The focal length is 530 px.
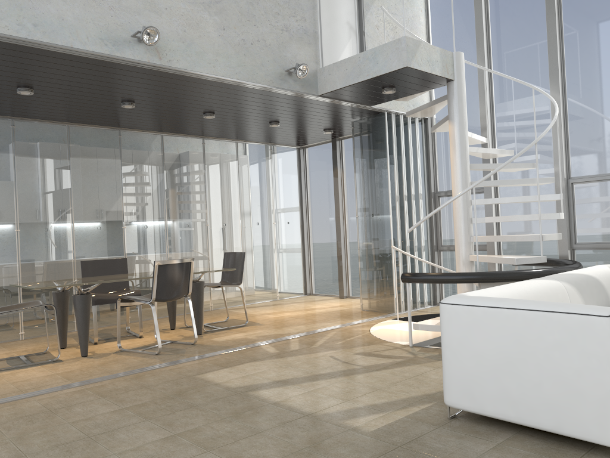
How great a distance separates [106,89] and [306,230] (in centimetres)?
486

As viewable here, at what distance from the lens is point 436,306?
750 cm

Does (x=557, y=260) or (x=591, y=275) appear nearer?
(x=591, y=275)

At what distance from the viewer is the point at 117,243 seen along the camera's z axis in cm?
721

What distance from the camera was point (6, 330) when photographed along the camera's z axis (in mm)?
6279

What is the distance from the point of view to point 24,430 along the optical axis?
3.22m

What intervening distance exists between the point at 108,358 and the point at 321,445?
3082 millimetres

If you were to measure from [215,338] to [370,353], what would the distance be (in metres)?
1.93

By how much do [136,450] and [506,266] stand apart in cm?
539

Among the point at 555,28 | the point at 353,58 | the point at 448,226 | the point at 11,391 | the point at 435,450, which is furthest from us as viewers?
the point at 448,226

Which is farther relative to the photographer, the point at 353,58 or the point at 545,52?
the point at 545,52

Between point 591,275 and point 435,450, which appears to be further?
point 591,275

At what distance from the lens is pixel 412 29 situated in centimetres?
737

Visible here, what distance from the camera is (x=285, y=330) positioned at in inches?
244

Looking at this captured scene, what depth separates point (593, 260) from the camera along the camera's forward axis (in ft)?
19.9

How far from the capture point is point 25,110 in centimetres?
611

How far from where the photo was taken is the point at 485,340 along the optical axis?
2825 mm

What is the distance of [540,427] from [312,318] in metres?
4.45

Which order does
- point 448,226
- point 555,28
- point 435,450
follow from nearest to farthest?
point 435,450, point 555,28, point 448,226

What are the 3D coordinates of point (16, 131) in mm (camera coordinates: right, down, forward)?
(-3505, -1185, 6429)

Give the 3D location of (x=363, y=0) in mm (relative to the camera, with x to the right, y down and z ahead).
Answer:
(743, -2892, 6688)

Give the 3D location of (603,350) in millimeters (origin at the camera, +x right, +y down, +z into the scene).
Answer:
(1355, 550, 2396)

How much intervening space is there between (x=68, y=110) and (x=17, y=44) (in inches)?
83.6
